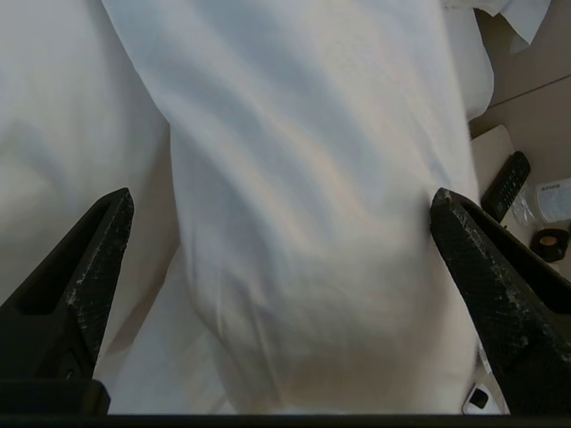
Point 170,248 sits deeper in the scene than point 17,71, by 0.055 m.
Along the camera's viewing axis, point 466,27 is 0.510 m out.
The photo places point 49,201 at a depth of 0.125 m.
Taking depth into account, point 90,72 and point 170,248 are 0.078 m apart.
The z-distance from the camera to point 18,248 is 0.119 m.
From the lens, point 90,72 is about 0.135 m away.
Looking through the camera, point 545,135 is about 0.709 m away.
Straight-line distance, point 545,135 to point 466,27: 0.317 m.
